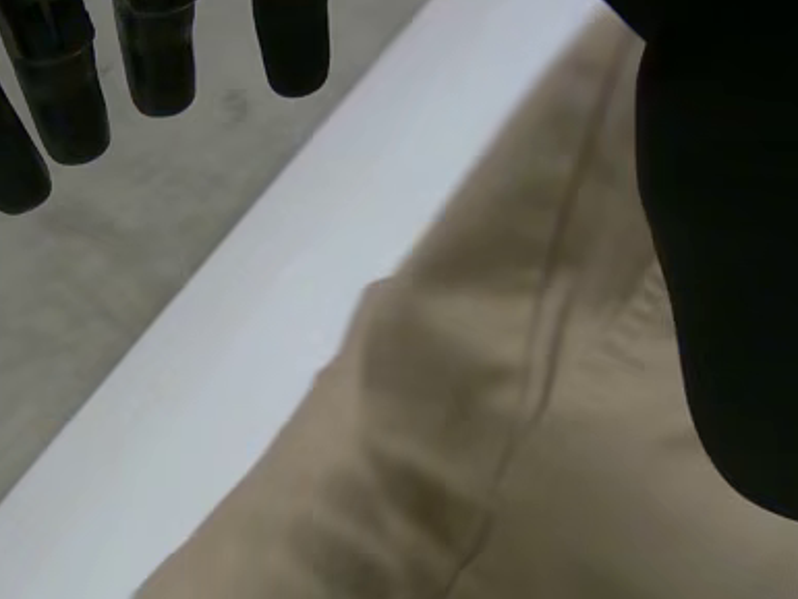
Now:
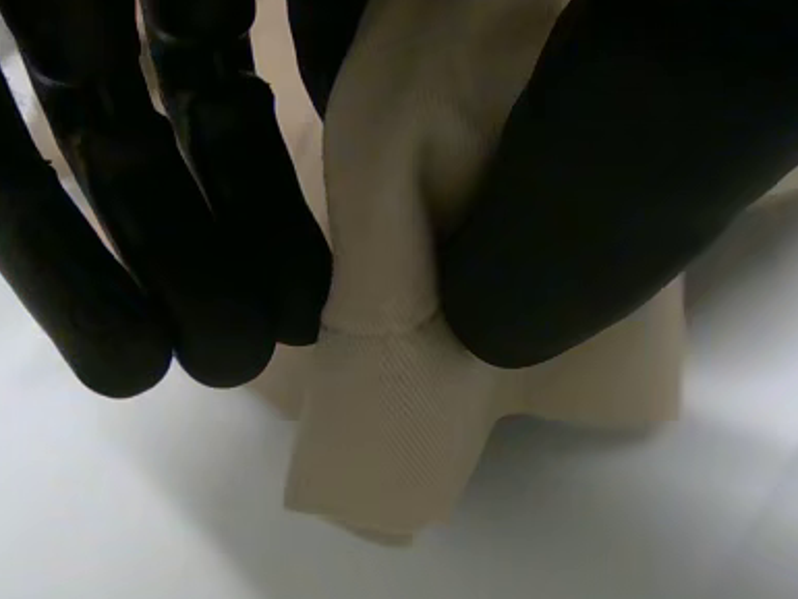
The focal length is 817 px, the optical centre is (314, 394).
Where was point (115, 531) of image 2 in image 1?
out of view
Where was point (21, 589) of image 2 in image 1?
out of view
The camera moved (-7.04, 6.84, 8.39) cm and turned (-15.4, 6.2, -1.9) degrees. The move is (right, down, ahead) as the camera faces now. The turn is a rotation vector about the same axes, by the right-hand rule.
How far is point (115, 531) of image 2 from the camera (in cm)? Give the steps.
In image 1: out of view, so can't triangulate
Estimated depth ≈ 22.7 cm
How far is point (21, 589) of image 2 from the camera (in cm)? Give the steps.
In image 1: out of view, so can't triangulate
Estimated depth ≈ 23.3 cm
